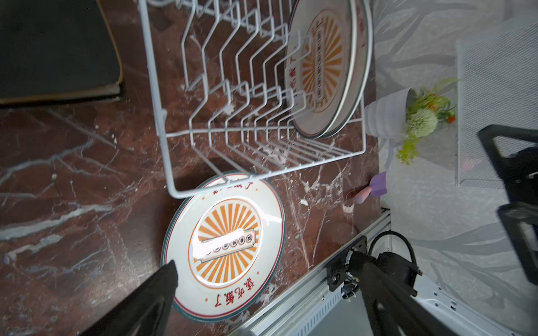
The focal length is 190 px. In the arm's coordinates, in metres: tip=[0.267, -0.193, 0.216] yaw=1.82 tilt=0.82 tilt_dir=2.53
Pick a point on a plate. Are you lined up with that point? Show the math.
Plate: at (223, 244)
Spot straight below the gripper: (176, 217)
Offset right in the image ≈ 0.070 m
Offset up in the image ≈ -0.052 m
Image right, in the arm's axes = (cos(yaw), sin(yaw)) = (cos(1.82), sin(1.82)) = (-0.247, 0.969)
Image up, in the arm's axes = (-sin(yaw), cos(yaw)) = (-0.969, -0.247)
Move = offset right × image right + offset up × image up = 0.070 × (-0.247, 0.969) + (-0.052) × (-0.969, -0.247) = (0.033, 0.081) m
New position = tip + move = (0.267, -0.193) + (0.033, 0.081) = (0.300, -0.112) m
Length of the move = √(0.033² + 0.081²) = 0.087 m
Lined up (within 0.02 m)? 0.087 ≥ 0.02, so no
